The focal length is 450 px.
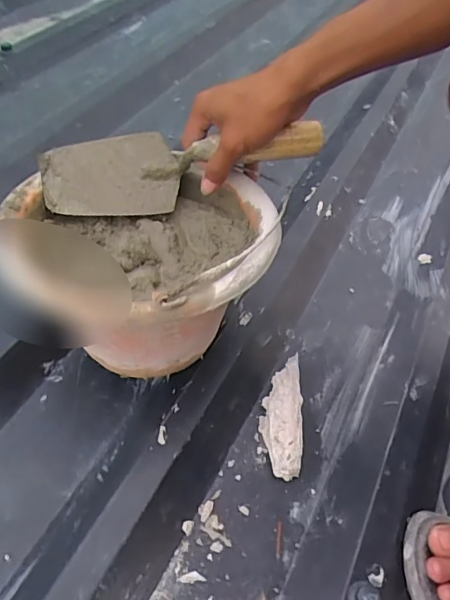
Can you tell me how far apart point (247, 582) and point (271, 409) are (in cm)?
16.0

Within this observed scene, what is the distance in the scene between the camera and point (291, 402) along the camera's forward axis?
1.578ft

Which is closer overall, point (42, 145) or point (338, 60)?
point (338, 60)

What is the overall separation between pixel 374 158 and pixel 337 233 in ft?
0.670

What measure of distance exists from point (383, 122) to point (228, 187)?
511 millimetres

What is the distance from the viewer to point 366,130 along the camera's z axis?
82.7 cm

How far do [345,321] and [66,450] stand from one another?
0.372 metres

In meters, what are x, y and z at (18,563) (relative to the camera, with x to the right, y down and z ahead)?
(-0.182, 0.233, 0.403)

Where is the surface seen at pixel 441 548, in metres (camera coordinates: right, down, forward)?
(0.201, 0.232, 0.423)

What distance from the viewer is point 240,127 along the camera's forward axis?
1.346ft

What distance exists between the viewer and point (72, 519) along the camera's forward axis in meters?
0.412

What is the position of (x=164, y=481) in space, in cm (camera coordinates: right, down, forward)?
(-5.7, 17.2, 43.1)

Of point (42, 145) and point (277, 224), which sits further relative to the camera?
point (42, 145)

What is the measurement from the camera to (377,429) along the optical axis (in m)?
0.505

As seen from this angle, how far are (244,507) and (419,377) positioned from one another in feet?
0.820

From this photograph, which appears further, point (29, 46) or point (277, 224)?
point (29, 46)

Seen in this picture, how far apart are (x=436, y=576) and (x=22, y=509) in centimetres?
38.8

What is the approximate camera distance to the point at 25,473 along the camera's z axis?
0.445 meters

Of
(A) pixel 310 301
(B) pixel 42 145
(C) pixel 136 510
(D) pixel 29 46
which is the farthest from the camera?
(D) pixel 29 46

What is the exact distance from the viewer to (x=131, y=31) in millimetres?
1019

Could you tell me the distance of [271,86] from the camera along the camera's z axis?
0.385m

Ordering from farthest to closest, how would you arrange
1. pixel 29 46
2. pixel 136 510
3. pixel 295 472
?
pixel 29 46 > pixel 295 472 > pixel 136 510

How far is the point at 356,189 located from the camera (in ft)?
2.425
